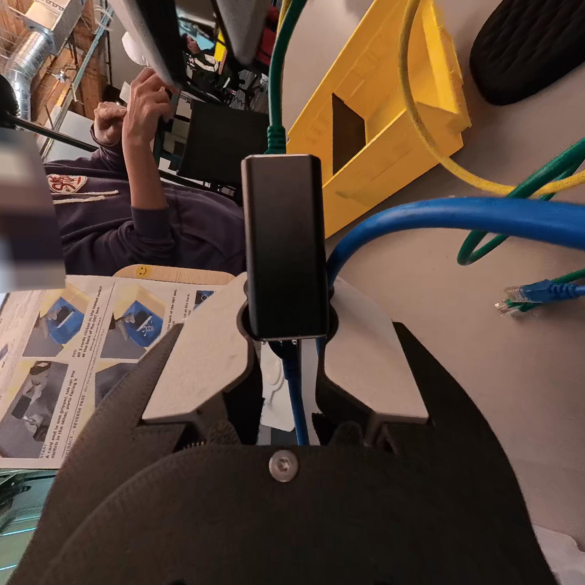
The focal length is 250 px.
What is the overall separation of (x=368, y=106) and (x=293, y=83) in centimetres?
66.6

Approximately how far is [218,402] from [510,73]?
37.4 centimetres

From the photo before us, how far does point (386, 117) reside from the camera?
401mm

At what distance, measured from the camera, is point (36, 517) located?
14.223 ft

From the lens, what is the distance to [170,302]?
0.437 m

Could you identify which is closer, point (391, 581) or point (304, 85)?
point (391, 581)

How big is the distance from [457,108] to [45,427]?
2.078ft

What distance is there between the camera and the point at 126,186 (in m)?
0.683

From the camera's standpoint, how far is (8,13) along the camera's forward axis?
3030mm

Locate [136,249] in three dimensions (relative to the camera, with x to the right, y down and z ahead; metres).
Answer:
(-0.361, -0.099, 0.570)

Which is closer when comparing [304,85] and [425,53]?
[425,53]

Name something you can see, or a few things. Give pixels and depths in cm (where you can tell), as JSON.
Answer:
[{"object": "yellow bin", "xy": [380, 78], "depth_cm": 38.2}, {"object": "blue cable", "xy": [443, 212]}, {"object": "black switch", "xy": [284, 228], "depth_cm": 8.4}, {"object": "loose green plug", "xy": [504, 306], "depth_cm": 21.5}, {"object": "yellow cable", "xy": [408, 94]}, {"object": "seated person", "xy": [140, 221], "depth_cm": 56.1}]

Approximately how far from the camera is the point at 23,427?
343 millimetres

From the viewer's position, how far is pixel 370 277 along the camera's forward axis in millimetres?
368

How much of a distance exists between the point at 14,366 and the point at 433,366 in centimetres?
56.4

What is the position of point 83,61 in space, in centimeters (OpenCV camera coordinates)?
(-395.4, -437.2, 468.4)

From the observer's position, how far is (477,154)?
10.61 inches

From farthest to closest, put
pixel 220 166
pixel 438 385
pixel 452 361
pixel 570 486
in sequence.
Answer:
1. pixel 220 166
2. pixel 452 361
3. pixel 570 486
4. pixel 438 385
